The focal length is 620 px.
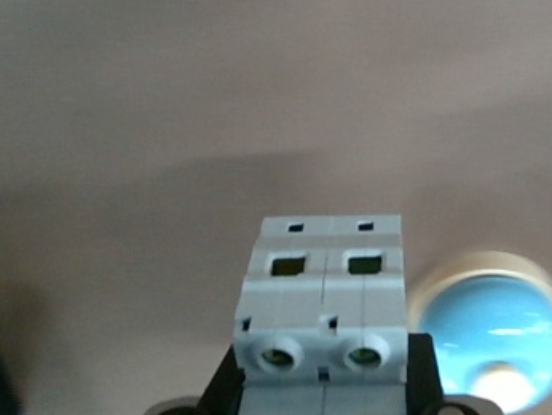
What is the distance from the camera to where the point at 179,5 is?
21.3cm

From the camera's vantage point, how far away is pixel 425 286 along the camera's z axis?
251 millimetres

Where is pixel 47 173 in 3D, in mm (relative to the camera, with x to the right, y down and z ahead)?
(-88, -14, 255)

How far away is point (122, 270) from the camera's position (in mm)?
273

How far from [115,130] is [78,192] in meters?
0.033

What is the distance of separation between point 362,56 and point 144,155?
0.302ft

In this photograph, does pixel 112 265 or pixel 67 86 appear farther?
pixel 112 265

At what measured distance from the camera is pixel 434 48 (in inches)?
8.17

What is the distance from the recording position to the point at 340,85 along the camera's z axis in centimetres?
21.9

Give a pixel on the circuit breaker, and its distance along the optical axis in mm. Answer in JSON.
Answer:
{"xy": [321, 347], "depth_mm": 133}

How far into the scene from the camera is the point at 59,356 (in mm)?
303

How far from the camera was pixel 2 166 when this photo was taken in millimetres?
256

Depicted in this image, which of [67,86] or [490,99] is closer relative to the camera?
[490,99]

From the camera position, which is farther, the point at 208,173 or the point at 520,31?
the point at 208,173

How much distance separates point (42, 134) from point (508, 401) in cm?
20.3

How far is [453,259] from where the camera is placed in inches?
9.84

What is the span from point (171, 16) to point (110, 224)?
0.298 feet

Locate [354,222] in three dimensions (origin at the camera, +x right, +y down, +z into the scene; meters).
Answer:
(0.021, 0.004, 0.166)
